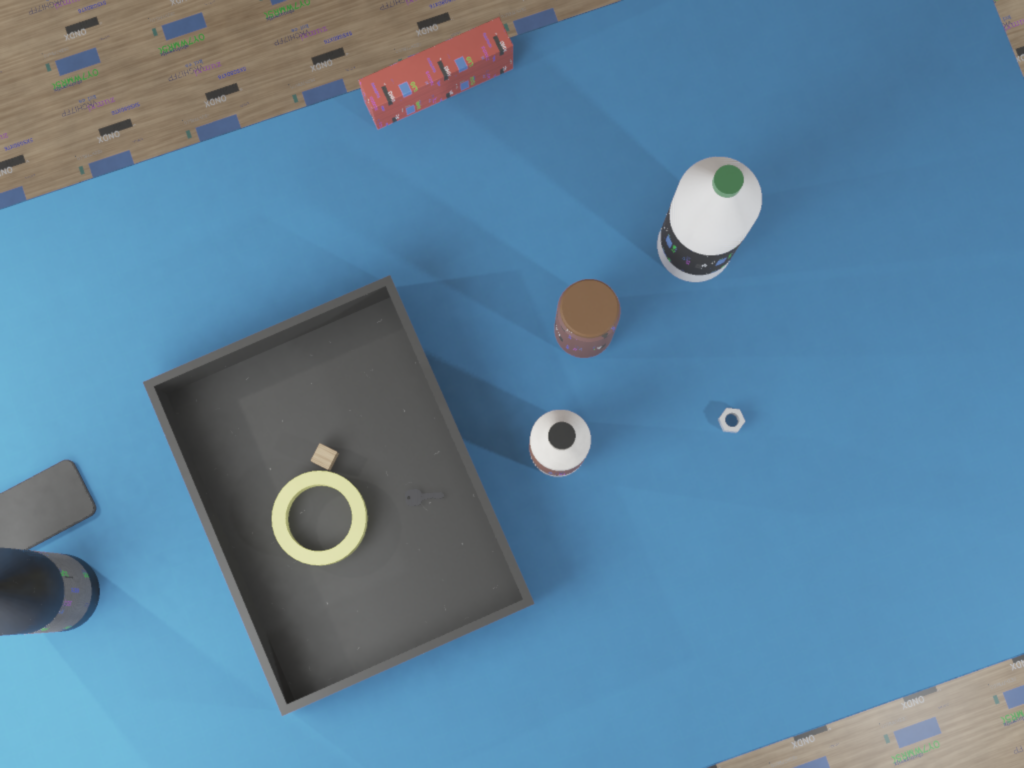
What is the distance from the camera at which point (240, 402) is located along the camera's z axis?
6.432 ft

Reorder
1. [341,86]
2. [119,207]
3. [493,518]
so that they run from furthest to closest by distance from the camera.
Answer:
1. [341,86]
2. [119,207]
3. [493,518]

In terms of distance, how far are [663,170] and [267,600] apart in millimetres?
678

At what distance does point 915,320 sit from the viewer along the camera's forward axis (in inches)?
77.81

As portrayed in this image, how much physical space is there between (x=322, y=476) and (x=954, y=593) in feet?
2.399

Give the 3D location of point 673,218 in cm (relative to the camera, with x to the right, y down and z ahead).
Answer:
(17.1, -17.6, 180.4)

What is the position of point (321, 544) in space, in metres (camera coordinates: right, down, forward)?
(-0.217, 0.183, 1.940)

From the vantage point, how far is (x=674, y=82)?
2.012m

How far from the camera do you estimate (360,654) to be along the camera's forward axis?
192.4 cm

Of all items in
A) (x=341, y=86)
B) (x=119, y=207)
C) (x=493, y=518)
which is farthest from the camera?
(x=341, y=86)

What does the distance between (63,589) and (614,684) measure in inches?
24.24

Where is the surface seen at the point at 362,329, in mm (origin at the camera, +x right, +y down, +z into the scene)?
(-173, -63, 1971)

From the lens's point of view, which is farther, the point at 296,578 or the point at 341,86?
the point at 341,86

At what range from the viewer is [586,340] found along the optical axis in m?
1.840

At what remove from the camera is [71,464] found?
194.6 centimetres

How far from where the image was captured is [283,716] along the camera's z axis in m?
1.918

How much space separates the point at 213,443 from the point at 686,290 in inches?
22.65

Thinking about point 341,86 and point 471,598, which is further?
point 341,86

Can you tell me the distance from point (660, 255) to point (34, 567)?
78.1 centimetres

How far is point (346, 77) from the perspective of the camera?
2.888 meters

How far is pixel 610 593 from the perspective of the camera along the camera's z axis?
1936 millimetres

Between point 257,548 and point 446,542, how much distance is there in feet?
0.708
